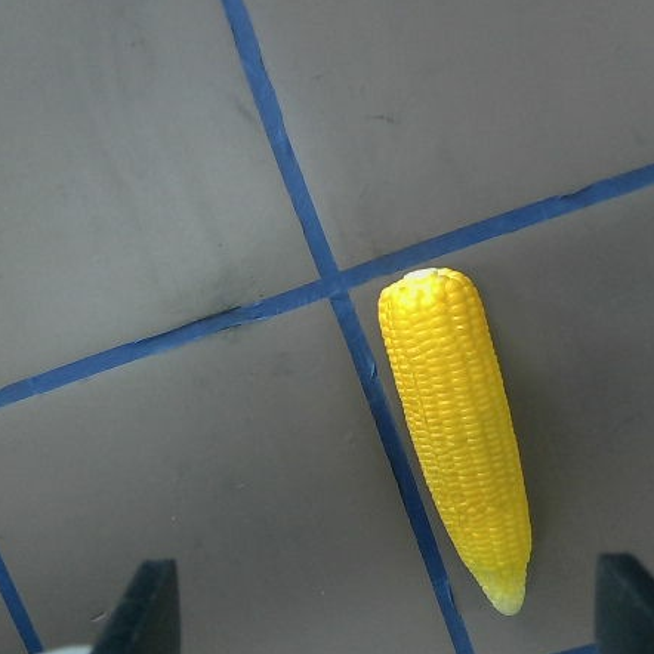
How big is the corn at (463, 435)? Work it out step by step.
True size ≈ 18.6 cm
Endpoints: (419, 270), (511, 613)
Apparent size = √((511 - 419)² + (613 - 270)²) = 355 px
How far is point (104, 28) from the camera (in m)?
0.343
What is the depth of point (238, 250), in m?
0.357
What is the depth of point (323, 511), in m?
0.378
